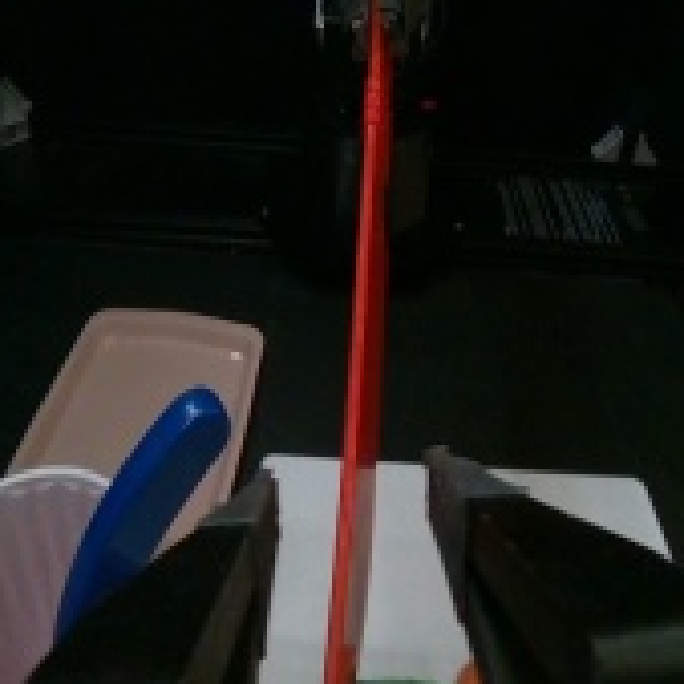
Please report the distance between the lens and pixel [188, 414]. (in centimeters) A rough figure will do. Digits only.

22

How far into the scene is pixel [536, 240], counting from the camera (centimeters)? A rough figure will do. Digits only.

62

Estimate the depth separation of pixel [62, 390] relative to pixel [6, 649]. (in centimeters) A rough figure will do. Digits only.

18

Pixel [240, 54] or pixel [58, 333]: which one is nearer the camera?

pixel [58, 333]

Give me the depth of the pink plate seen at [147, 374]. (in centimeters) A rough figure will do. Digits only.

48

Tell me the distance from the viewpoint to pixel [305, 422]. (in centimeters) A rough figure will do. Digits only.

46

